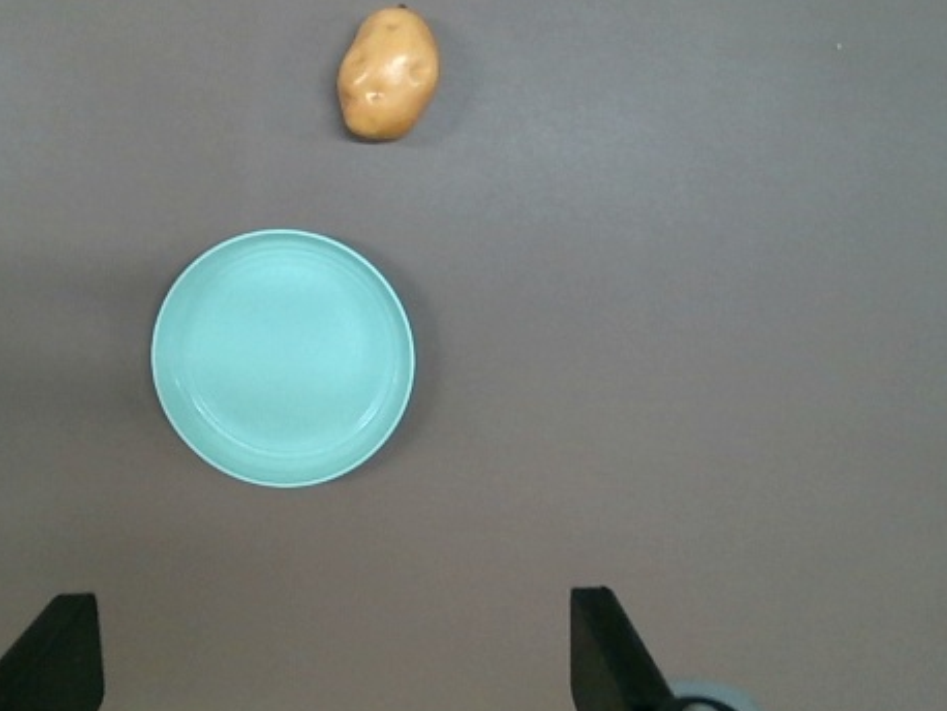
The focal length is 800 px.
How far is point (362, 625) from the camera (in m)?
0.655
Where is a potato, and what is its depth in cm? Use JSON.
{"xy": [391, 60], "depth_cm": 53.7}
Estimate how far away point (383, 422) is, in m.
0.609
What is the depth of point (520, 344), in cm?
61.8
